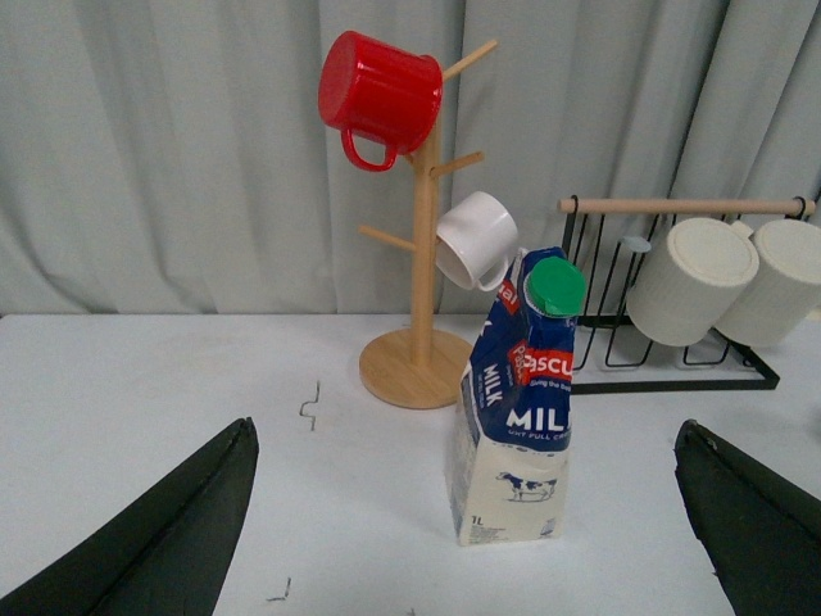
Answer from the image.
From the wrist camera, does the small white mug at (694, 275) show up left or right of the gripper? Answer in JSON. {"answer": "right"}
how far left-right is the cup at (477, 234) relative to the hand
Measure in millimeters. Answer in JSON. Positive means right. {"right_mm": 53}
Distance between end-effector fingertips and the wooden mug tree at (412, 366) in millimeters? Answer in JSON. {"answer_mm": 427}
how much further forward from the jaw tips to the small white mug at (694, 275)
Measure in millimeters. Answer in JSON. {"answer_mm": 299}
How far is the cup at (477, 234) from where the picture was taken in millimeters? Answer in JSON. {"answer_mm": 465}
